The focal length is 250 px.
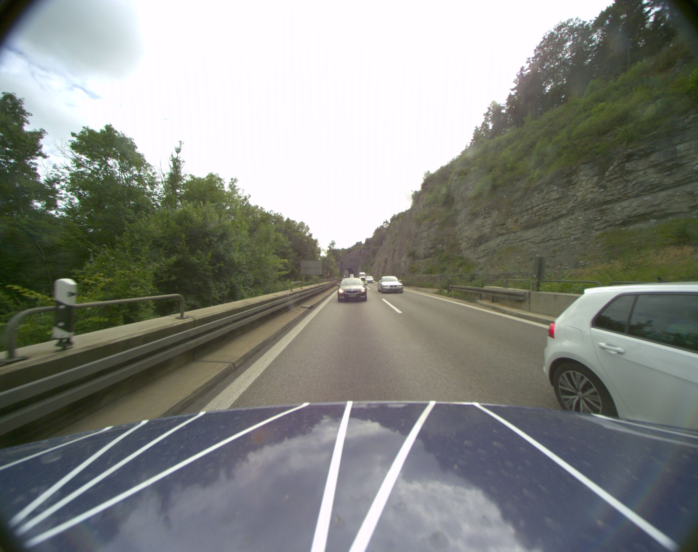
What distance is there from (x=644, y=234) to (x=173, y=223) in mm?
29985

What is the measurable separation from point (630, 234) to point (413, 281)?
1988 centimetres

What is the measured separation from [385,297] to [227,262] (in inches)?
426

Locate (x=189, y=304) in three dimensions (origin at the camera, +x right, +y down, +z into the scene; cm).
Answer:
(-750, 122, 1142)

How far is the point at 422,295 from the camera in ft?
61.2

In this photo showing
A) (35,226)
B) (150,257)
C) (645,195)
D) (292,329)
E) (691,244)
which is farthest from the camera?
(645,195)

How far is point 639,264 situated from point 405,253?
128ft

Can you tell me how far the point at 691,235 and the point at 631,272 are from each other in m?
12.8

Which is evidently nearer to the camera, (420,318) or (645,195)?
(420,318)

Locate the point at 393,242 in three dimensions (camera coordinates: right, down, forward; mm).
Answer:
(10813, -9308, 62321)

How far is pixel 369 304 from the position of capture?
13906 mm

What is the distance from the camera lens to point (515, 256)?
86.0 ft

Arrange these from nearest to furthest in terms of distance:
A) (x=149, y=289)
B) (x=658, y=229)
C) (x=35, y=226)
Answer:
(x=149, y=289) < (x=35, y=226) < (x=658, y=229)

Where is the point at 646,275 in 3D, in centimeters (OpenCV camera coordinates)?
(963, -11, 798)

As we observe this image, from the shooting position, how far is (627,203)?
62.6 feet

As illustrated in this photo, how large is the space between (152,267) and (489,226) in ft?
110

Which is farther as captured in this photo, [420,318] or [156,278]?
[156,278]

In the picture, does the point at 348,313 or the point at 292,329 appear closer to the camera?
the point at 292,329

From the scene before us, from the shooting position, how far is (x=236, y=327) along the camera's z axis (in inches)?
215

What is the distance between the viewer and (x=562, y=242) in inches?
889

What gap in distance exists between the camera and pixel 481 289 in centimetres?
1475

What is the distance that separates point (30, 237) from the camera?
37.5ft

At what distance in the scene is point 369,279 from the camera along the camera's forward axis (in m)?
53.5
